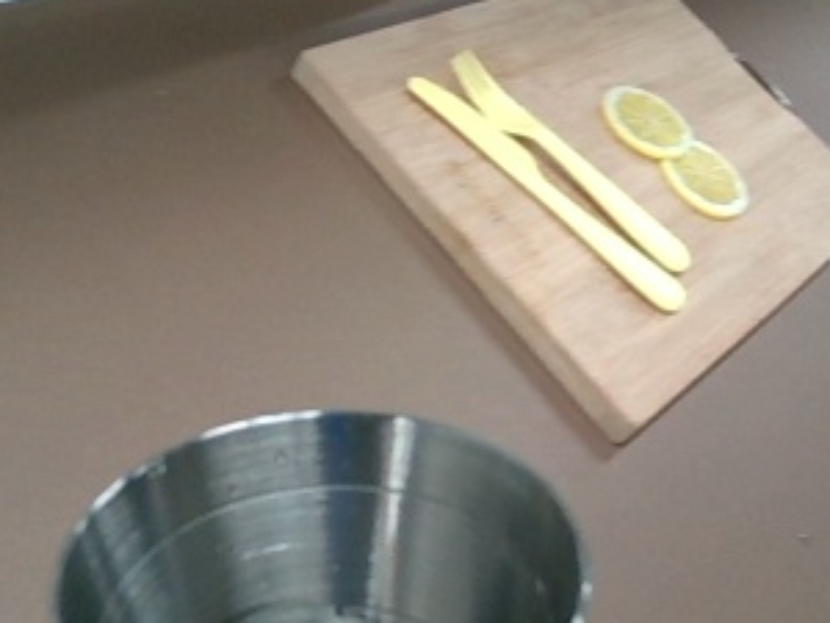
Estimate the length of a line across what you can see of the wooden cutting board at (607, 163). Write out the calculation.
Real size ≈ 23.6 cm
Endpoints: (470, 5), (751, 329)
Apparent size = √((751 − 470)² + (329 − 5)²) = 429 px
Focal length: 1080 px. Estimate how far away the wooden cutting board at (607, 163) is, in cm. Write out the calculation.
Depth = focal length × real size ÷ apparent size = 1080 × 23.6 ÷ 429 = 59.4 cm
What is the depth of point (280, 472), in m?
0.116
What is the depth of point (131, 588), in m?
0.106
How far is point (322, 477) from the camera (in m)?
0.117
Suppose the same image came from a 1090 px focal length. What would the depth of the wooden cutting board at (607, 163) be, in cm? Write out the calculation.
Depth = focal length × real size ÷ apparent size = 1090 × 23.6 ÷ 429 = 60.0 cm
